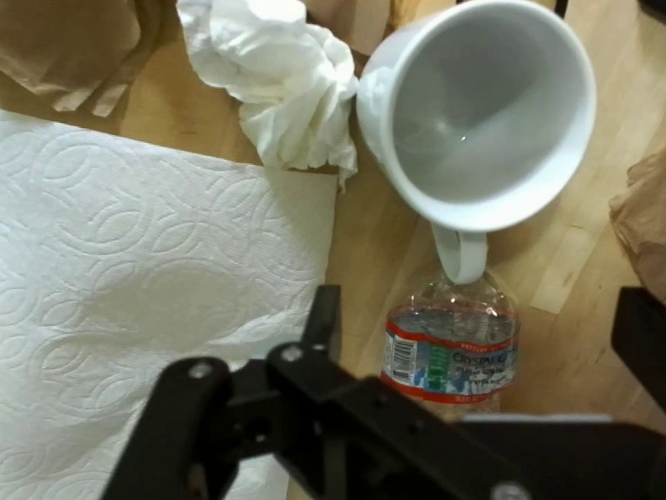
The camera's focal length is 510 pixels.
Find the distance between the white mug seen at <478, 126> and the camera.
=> 25.9 cm
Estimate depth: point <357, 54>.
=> 24.6 cm
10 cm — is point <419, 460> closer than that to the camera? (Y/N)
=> Y
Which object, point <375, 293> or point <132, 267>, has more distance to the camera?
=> point <375, 293>
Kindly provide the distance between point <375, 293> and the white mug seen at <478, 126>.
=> 11.4 cm
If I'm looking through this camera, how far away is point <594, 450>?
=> 8.5 cm
